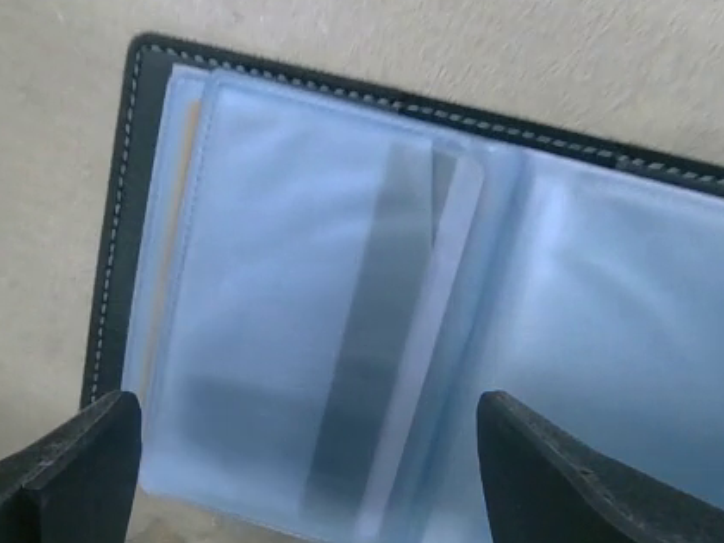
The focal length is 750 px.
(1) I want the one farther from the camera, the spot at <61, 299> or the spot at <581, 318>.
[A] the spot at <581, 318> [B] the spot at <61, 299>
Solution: B
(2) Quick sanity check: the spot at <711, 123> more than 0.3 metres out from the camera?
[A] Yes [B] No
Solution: B
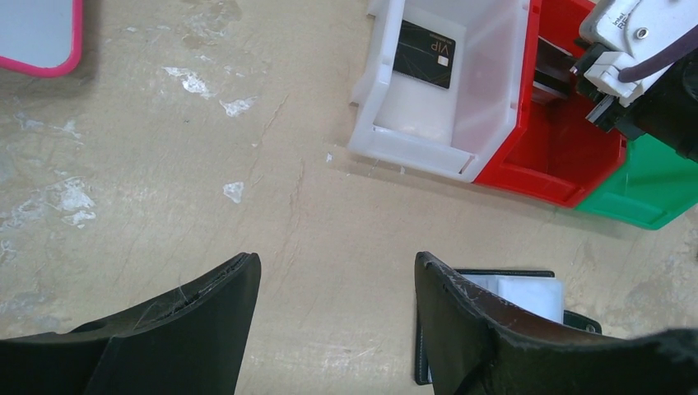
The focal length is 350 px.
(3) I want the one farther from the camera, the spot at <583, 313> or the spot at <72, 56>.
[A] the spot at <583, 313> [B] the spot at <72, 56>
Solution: A
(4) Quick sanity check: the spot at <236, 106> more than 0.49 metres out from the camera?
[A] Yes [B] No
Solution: B
